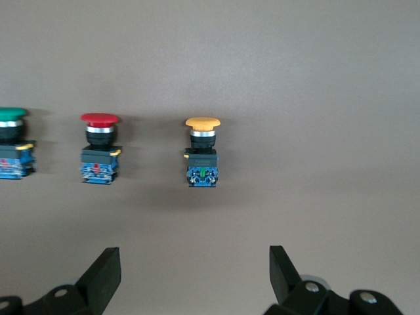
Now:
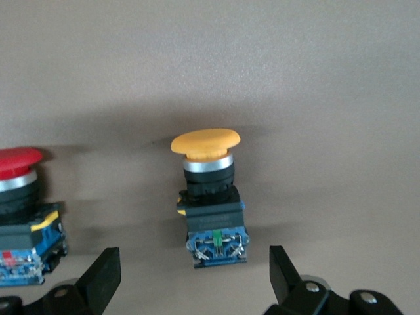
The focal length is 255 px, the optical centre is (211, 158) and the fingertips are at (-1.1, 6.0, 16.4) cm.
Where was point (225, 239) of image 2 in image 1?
[206, 173]
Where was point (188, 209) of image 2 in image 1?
[189, 155]
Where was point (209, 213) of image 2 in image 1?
[200, 158]
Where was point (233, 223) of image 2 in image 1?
[211, 165]
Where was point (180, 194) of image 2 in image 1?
[185, 149]
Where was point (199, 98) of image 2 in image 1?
[202, 101]
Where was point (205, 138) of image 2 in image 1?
[203, 120]
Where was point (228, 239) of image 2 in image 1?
[208, 173]
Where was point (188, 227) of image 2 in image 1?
[188, 164]
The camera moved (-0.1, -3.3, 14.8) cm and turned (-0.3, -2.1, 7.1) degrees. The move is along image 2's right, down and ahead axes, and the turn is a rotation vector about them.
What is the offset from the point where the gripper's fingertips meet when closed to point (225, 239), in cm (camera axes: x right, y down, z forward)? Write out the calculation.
Same point in image 1: (206, 173)
Lens distortion: small
Without the rotation = (206, 173) rotated by (0.3, 2.1, -7.1) degrees = (217, 172)
Shift in y = 172 − 239 = -67 px
Pixels from centre = 172 − 158 = 14 px
Depth = (focal length × move down − pixels from centre × move ahead) ÷ shift = (255 × (-3.3) − 14 × 14.8) ÷ (-67) = (-841.5 − 207.2) ÷ (-67) = -1048.7 ÷ (-67) = 15.7 cm
Right of the camera = (x − centre x) × depth ÷ focal length = (225 − 211) × 15.7 ÷ 255 = 0.9 cm
Down from the camera = (y − centre y) × depth ÷ focal length = (239 − 158) × 15.7 ÷ 255 = 5.0 cm
Offset = (right, down, depth) − fingertips = (0.9, 5.0, 15.7) − (-1.1, 6.0, 16.4) = (2.0, -1.0, -0.7) cm
Is that point where the fingertips would close? yes
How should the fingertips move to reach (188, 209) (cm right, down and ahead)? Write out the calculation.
Same point in image 1: (189, 155)
Lens distortion: small
Without the rotation = (189, 155) rotated by (0.3, 2.1, -7.1) degrees = (198, 156)
Shift in y = 156 − 209 = -53 px
Pixels from centre = 156 − 158 = -2 px
Depth = (focal length × move down − pixels from centre × move ahead) ÷ shift = (255 × (-3.3) − (-2) × 14.8) ÷ (-53) = (-841.5 − (-29.6)) ÷ (-53) = -811.9 ÷ (-53) = 15.3 cm
Right of the camera = (x − centre x) × depth ÷ focal length = (188 − 211) × 15.3 ÷ 255 = -1.4 cm
Down from the camera = (y − centre y) × depth ÷ focal length = (209 − 158) × 15.3 ÷ 255 = 3.1 cm
Offset = (right, down, depth) − fingertips = (-1.4, 3.1, 15.3) − (-1.1, 6.0, 16.4) = (-0.3, -2.9, -1.1) cm
Is that point where the fingertips would close? no
